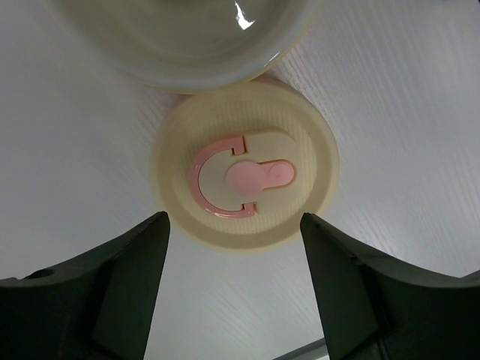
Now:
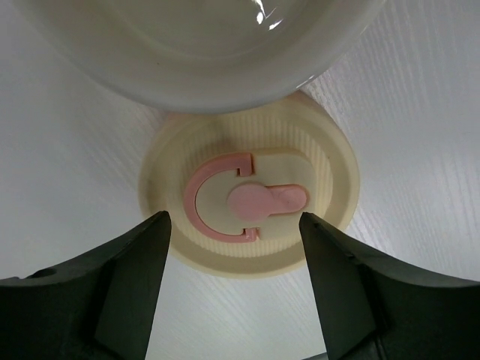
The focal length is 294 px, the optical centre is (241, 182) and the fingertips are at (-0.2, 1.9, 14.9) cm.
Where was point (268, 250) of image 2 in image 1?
[266, 224]
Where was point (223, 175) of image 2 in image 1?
[220, 155]
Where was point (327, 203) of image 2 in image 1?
[313, 176]
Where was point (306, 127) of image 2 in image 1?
[287, 109]
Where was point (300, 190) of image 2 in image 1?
[287, 164]
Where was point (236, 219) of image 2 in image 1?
[235, 195]
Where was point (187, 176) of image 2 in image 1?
[189, 160]
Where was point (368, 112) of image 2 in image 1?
[340, 94]
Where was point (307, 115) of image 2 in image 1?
[286, 97]
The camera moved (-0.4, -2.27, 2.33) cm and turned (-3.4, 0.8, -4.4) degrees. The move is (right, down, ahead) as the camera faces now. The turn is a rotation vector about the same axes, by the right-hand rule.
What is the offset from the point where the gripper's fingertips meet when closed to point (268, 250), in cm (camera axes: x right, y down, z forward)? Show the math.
Same point in image 1: (266, 224)
Lens distortion: small
Without the rotation = (266, 224) rotated by (3.4, -0.8, 4.4) degrees = (259, 208)
Disparity in y = 208 − 250 = -42 px
Pixels from centre = 208 − 182 = 26 px
Depth = (focal length × move down − pixels from centre × move ahead) ÷ disparity = (294 × (-2.27) − 26 × 2.33) ÷ (-42) = (-667.38 − 60.58) ÷ (-42) = -727.96 ÷ (-42) = 17.3 cm
Right of the camera = (x − centre x) × depth ÷ focal length = (268 − 241) × 17.3 ÷ 294 = 1.6 cm
Down from the camera = (y − centre y) × depth ÷ focal length = (250 − 182) × 17.3 ÷ 294 = 4.0 cm
Offset = (right, down, depth) − fingertips = (1.6, 4.0, 17.3) − (-0.2, 1.9, 14.9) = (1.8, 2.1, 2.4) cm
Between the fingers? no
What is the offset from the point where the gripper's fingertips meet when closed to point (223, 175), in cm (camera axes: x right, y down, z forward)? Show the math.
Same point in image 1: (220, 155)
Lens distortion: small
Without the rotation = (220, 155) rotated by (3.4, -0.8, 4.4) degrees = (219, 136)
Disparity in y = 136 − 175 = -39 px
Pixels from centre = 136 − 182 = -46 px
Depth = (focal length × move down − pixels from centre × move ahead) ÷ disparity = (294 × (-2.27) − (-46) × 2.33) ÷ (-39) = (-667.38 − (-107.18)) ÷ (-39) = -560.2 ÷ (-39) = 14.4 cm
Right of the camera = (x − centre x) × depth ÷ focal length = (223 − 241) × 14.4 ÷ 294 = -0.9 cm
Down from the camera = (y − centre y) × depth ÷ focal length = (175 − 182) × 14.4 ÷ 294 = -0.3 cm
Offset = (right, down, depth) − fingertips = (-0.9, -0.3, 14.4) − (-0.2, 1.9, 14.9) = (-0.7, -2.2, -0.5) cm
Between the fingers? no
